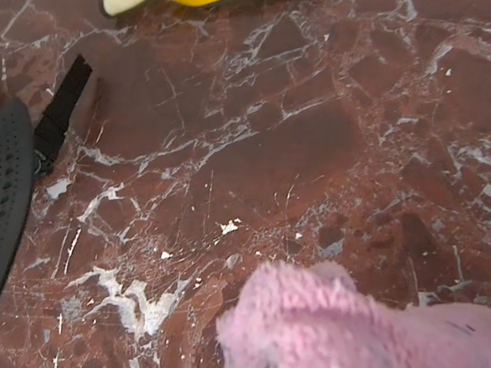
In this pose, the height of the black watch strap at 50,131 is 3.3 cm.
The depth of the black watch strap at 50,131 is 37.1 cm.
